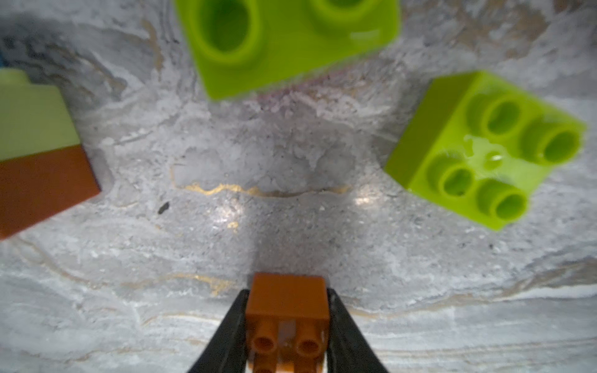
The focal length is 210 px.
The range from the camera to the spot at pixel (521, 358) is 10.4 centimeters.
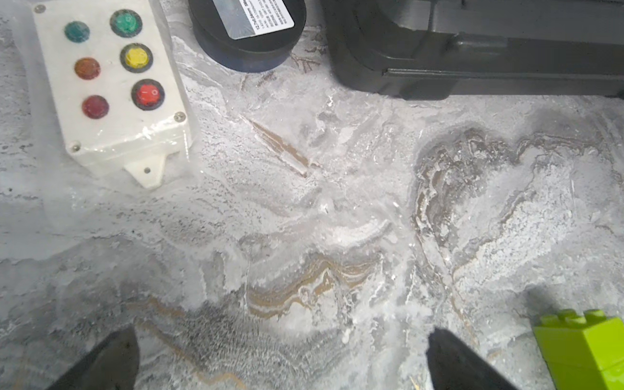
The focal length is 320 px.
The range from the camera to the spot at pixel (107, 135) is 14.5 centimeters.
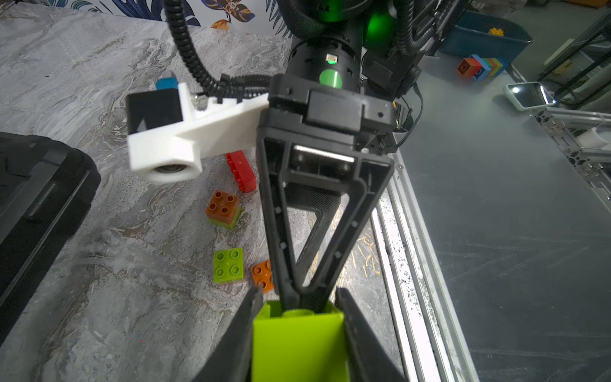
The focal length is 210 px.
The range from the camera to the spot at pixel (260, 325) is 6.9 centimeters.
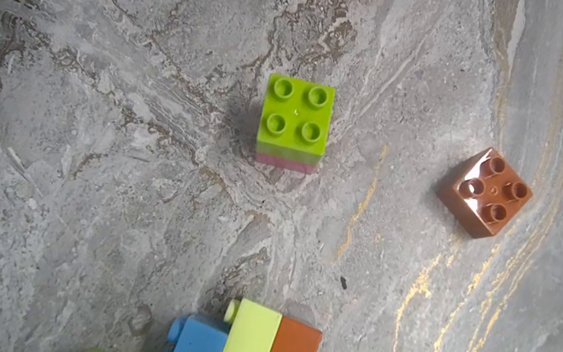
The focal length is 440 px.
The range from the camera to the spot at pixel (169, 53) is 24.1 centimeters.
